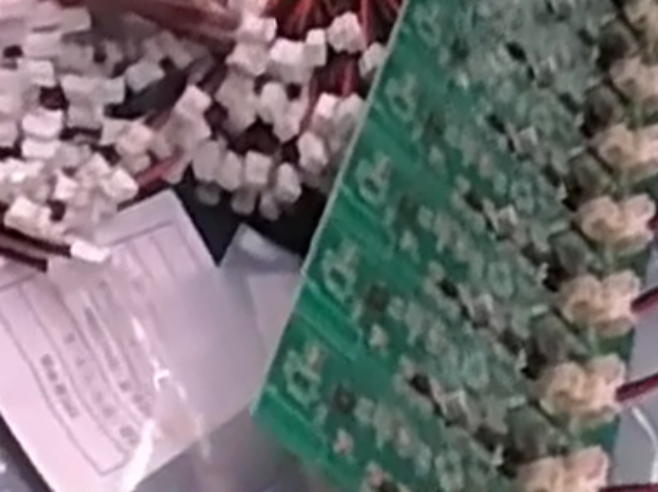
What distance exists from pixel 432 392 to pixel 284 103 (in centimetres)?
6.9

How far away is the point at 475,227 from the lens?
0.896ft

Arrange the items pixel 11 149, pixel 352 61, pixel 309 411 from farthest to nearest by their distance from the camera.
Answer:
pixel 352 61, pixel 11 149, pixel 309 411

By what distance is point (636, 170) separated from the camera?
31.3cm

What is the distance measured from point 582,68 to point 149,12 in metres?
0.104

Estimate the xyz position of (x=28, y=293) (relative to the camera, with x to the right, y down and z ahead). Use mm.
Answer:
(-57, 9, 260)

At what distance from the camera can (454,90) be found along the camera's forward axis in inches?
11.05

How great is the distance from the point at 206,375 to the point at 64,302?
0.031 meters

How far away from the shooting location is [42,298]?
10.31 inches

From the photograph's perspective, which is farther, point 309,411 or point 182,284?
point 182,284

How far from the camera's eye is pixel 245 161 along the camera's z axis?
287 mm

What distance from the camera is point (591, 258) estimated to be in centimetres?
29.5

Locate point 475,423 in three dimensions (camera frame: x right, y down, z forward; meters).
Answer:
(0.026, 0.032, 0.255)

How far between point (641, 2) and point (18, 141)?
0.528ft

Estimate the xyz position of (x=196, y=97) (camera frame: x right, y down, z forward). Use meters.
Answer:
(-0.026, -0.029, 0.270)

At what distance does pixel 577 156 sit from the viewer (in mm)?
304

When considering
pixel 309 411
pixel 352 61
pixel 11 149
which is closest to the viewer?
pixel 309 411

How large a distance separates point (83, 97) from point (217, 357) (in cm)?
5.8

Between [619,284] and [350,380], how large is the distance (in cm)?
8.2

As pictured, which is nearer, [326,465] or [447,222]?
[326,465]

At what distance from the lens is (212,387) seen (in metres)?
0.263

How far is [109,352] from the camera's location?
26.7 cm
